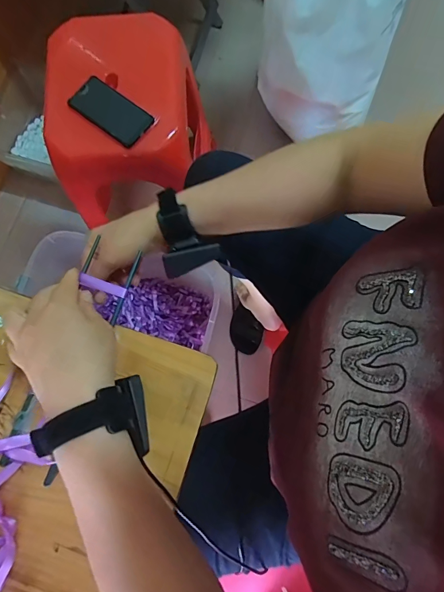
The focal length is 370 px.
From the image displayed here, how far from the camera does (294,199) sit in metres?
0.382

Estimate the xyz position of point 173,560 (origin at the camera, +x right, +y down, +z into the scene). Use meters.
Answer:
(-0.033, 0.183, 0.256)

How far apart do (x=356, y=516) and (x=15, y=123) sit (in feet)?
4.466

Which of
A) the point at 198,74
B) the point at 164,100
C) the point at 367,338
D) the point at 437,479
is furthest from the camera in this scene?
the point at 198,74

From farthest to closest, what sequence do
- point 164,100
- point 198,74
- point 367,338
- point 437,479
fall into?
point 198,74 → point 164,100 → point 367,338 → point 437,479

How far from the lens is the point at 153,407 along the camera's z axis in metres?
0.361

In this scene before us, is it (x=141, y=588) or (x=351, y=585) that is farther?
(x=141, y=588)

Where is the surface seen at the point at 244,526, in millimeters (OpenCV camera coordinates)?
(26, 262, 422)

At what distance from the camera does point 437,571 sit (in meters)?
0.166

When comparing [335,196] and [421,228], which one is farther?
[335,196]

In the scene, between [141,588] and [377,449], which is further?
[141,588]

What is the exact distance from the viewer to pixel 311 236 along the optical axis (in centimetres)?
50.2

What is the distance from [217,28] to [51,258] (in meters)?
1.043

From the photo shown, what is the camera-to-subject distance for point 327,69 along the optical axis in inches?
36.21

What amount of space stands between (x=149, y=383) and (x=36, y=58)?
1.261 metres

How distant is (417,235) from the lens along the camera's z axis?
23.3cm

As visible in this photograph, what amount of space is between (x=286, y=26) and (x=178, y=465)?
886 mm

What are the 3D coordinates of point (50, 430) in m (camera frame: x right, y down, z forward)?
(-0.126, 0.098, 0.271)

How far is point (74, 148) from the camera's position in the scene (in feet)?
2.272

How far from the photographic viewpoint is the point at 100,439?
266mm

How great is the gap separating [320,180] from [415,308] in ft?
0.629

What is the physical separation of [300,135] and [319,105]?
0.145 meters

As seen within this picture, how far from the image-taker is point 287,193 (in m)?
0.378
